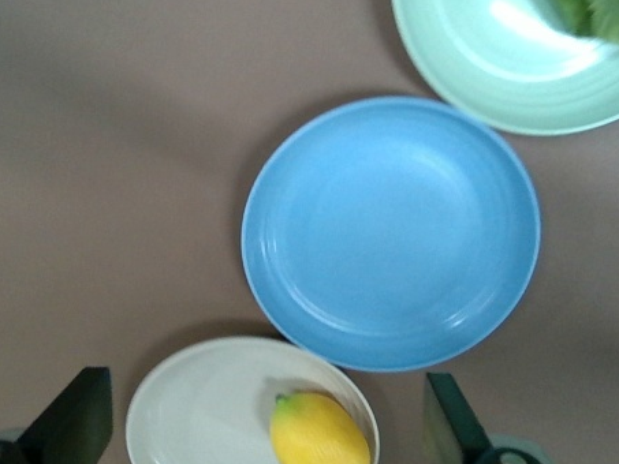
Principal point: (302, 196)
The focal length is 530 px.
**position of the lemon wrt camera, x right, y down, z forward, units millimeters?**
13, 179, 378

